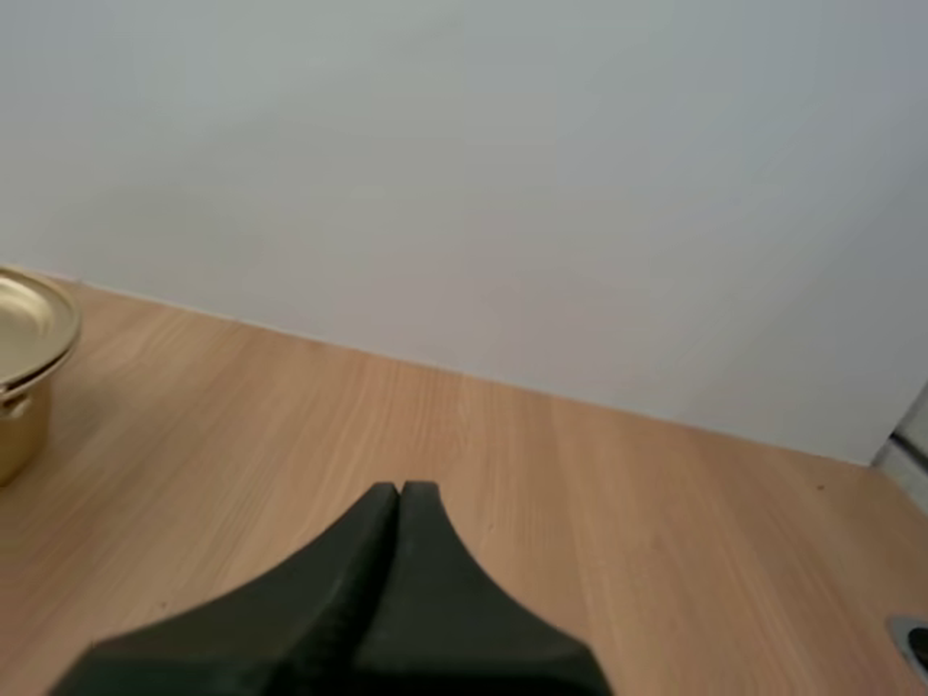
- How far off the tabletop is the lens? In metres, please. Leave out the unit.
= 0.243
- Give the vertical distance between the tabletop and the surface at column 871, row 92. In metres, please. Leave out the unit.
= 0.296
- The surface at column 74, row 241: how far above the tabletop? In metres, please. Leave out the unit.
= 0.037
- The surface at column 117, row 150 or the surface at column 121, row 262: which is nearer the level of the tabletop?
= surface at column 121, row 262
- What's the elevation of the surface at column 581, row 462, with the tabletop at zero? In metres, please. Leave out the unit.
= 0.000
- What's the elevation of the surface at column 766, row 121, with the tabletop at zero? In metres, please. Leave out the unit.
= 0.261
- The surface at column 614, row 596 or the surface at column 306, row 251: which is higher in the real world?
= surface at column 306, row 251
